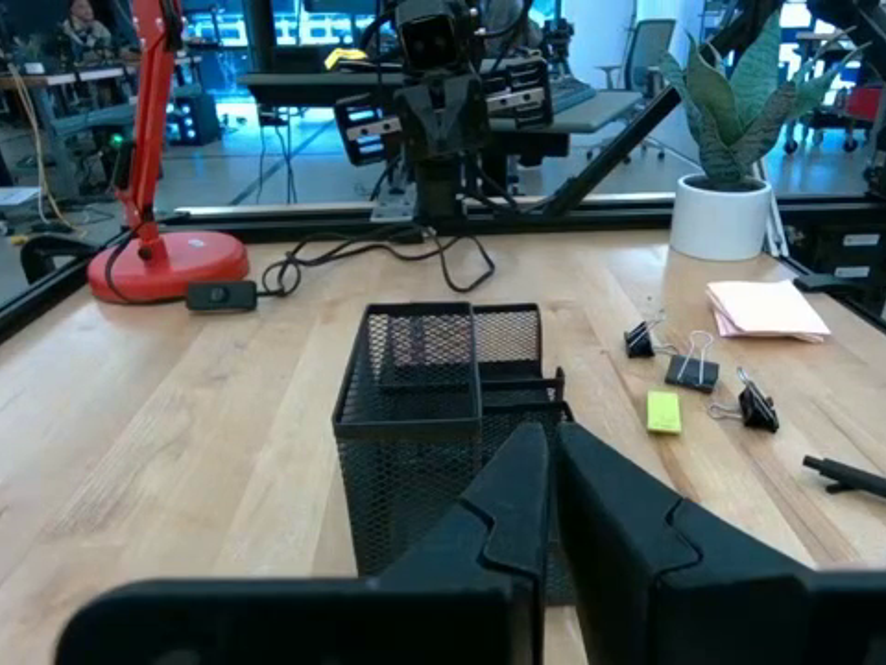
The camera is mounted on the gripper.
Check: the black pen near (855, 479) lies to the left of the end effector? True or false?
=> false
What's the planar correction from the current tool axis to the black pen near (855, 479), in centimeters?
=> right by 18.6 centimeters; down by 12.4 centimeters
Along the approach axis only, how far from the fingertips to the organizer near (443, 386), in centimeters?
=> 17.9 centimeters
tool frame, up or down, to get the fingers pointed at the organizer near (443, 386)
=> down
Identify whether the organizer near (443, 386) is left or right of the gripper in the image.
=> left
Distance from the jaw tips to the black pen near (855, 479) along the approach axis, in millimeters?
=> 178 millimeters
